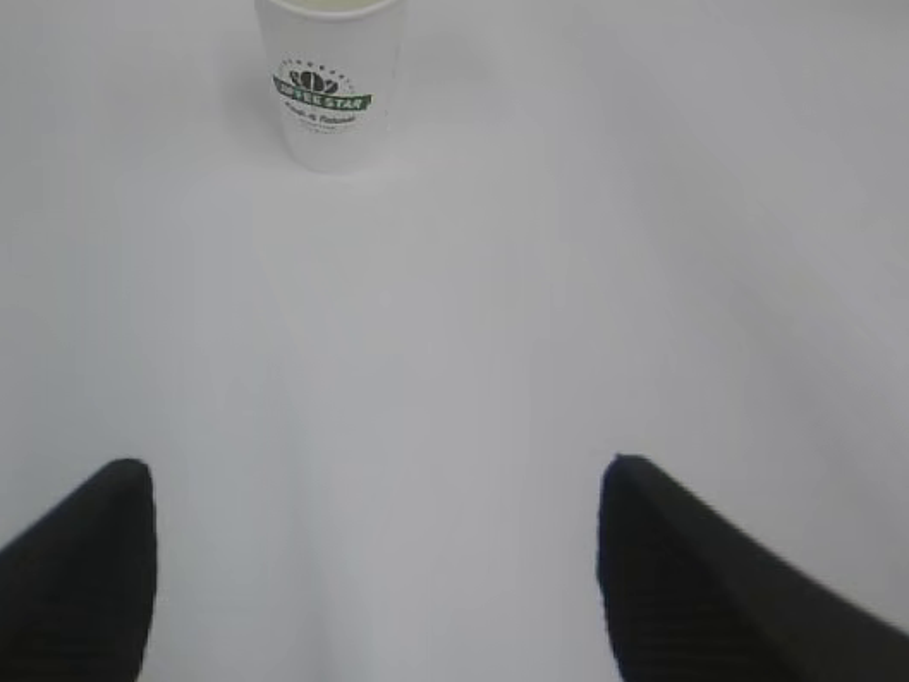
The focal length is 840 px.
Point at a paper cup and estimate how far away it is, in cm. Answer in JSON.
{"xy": [329, 42], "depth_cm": 39.8}
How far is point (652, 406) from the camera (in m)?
0.40
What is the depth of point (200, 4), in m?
0.58
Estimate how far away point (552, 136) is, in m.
0.51
